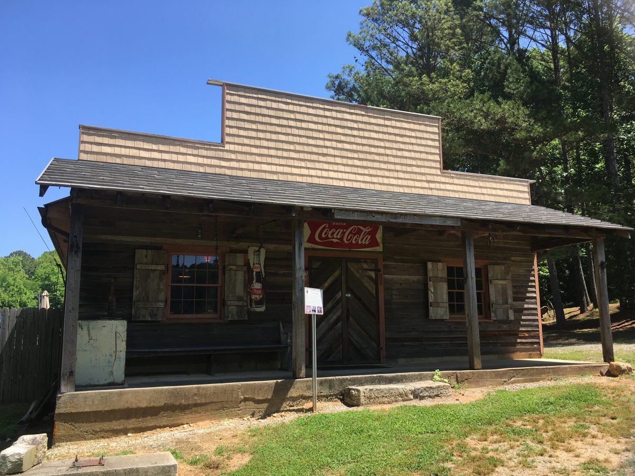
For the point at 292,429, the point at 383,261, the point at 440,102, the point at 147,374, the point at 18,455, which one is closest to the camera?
the point at 18,455

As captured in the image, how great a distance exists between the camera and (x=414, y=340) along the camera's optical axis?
37.6 feet

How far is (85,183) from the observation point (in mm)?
6727

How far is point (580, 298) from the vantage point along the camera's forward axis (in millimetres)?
26203

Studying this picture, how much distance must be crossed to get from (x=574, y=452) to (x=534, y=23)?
25034 mm

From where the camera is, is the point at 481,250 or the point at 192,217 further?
the point at 481,250

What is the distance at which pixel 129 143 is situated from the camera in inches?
378

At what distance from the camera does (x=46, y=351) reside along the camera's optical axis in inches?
386

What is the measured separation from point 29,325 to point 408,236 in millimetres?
8087

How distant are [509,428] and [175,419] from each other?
438 cm

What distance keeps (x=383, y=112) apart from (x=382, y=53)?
74.7 ft

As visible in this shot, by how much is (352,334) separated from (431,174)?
4425 millimetres

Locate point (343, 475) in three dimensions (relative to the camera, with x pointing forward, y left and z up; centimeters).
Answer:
(500, -25, -235)

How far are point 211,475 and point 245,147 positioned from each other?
22.8ft

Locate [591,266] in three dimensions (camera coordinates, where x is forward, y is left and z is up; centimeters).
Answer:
(2527, -1371, -142)

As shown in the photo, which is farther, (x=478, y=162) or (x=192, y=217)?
(x=478, y=162)

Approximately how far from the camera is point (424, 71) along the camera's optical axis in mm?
31297

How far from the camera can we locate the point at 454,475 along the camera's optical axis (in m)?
4.93

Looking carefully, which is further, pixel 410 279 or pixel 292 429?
pixel 410 279

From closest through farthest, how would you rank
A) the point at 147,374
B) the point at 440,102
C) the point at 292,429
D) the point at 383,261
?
the point at 292,429 < the point at 147,374 < the point at 383,261 < the point at 440,102

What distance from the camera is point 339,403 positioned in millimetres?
7766

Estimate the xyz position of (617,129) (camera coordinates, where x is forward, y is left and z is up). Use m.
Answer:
(19.91, -11.84, 4.27)

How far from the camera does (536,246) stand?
42.1 feet
